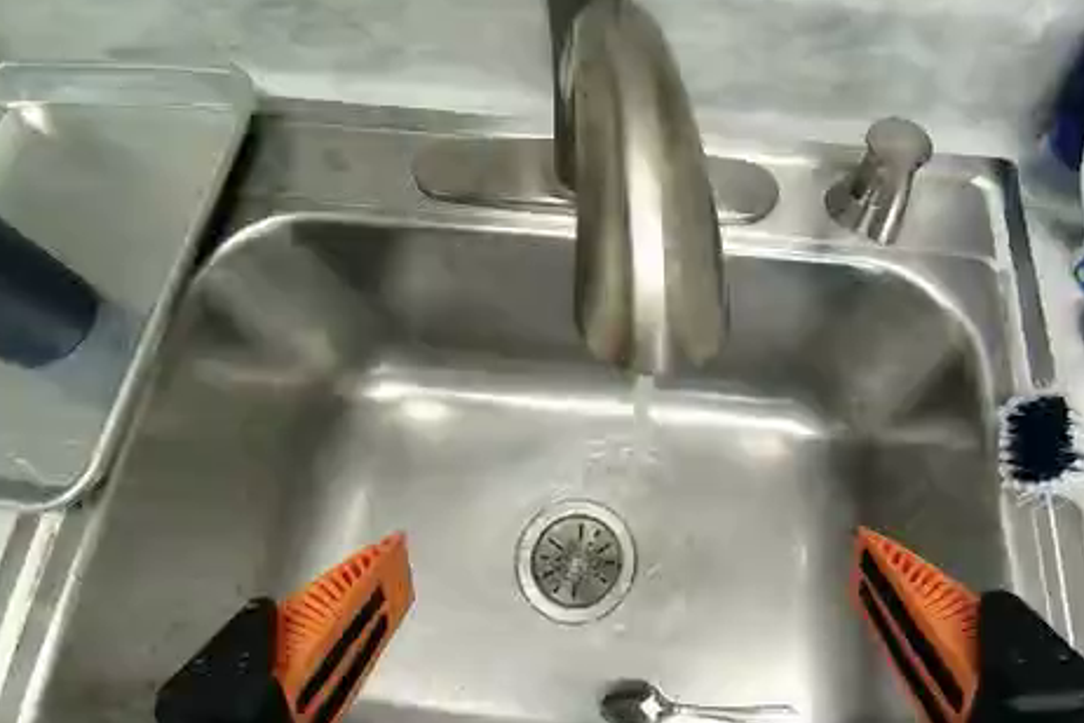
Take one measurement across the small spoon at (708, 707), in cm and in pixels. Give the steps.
Real span ≈ 16.6 cm
Edge pixels: (599, 704), (794, 710)
Apparent span = √((794 - 599)² + (710 - 704)²) = 195 px
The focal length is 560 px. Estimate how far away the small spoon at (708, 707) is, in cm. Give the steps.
Depth = focal length · real span / apparent span = 560 · 16.6 / 195 = 47.7 cm
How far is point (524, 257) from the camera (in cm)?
41.9
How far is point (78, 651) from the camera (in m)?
0.32
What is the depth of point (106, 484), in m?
0.34
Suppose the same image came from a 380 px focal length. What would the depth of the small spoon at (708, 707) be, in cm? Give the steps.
Depth = focal length · real span / apparent span = 380 · 16.6 / 195 = 32.3 cm
